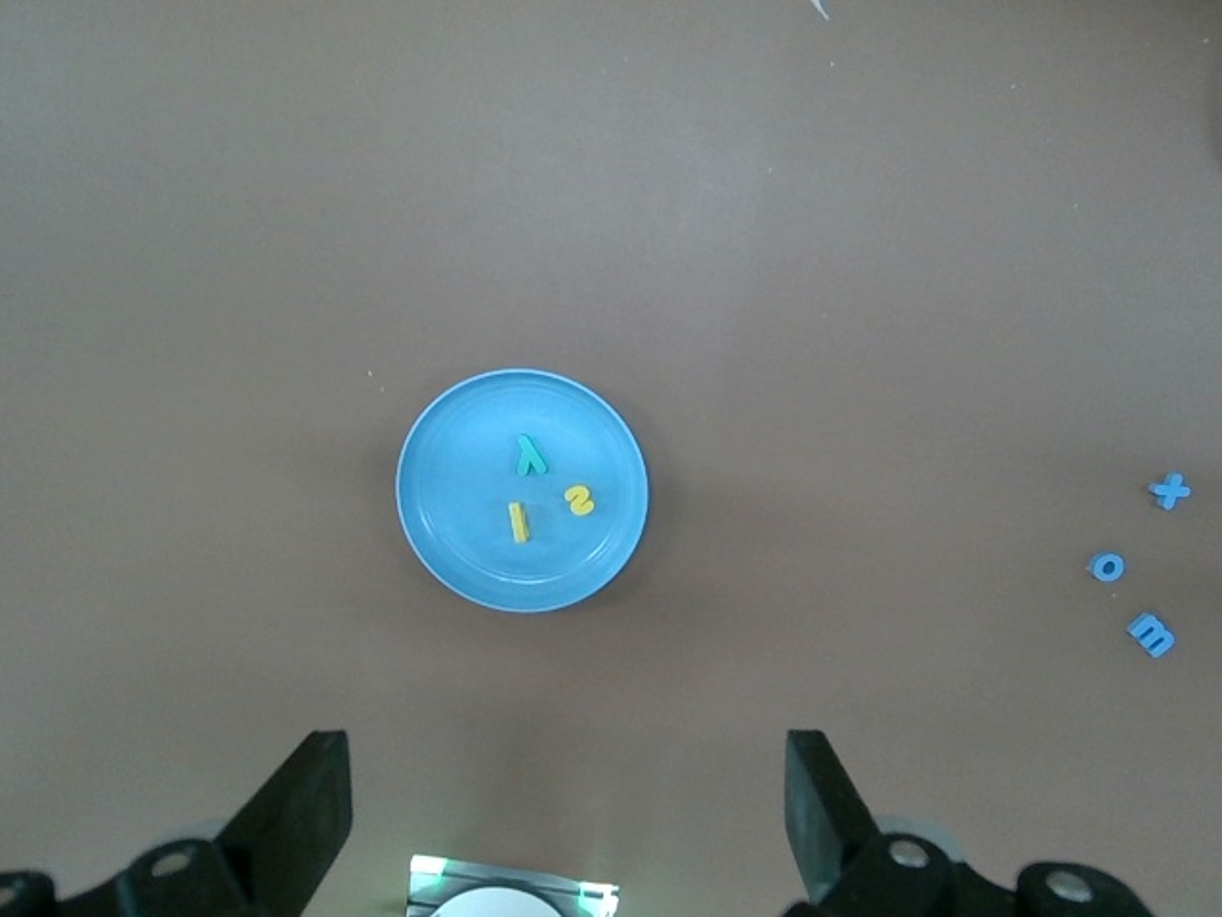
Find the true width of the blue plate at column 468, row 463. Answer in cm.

19.8 cm

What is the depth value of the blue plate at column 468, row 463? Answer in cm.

59.8 cm

